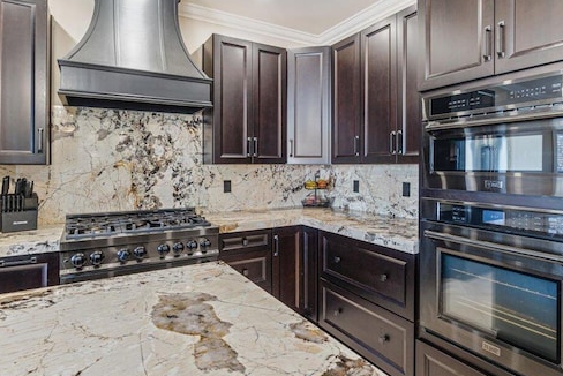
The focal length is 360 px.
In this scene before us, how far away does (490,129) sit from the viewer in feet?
5.19

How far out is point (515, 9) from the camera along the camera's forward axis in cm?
147

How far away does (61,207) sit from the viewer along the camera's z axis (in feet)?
9.22

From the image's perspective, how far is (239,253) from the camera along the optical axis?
9.23 ft

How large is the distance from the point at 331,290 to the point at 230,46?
2179 millimetres

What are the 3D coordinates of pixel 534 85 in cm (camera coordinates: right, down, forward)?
(106, -43, 141)

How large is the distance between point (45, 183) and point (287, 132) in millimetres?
1946

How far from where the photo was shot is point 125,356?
791 mm

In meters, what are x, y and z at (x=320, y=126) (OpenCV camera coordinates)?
(0.36, -0.58, 3.25)

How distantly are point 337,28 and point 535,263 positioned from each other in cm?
285

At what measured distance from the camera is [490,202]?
5.27 feet

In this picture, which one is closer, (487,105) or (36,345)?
(36,345)

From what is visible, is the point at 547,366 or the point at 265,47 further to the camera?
the point at 265,47

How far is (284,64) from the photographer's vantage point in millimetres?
3253

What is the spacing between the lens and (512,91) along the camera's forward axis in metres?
1.49

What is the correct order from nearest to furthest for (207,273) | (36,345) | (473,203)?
(36,345) → (207,273) → (473,203)

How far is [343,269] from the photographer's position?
2636 mm

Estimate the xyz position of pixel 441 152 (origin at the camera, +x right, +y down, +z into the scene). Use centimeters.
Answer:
(86, -19, 184)

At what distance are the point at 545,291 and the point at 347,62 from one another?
219 centimetres

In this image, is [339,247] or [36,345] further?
[339,247]

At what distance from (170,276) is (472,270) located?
1.39 m

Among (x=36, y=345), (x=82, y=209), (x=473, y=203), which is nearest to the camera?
(x=36, y=345)

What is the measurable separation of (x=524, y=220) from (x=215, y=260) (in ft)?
6.43
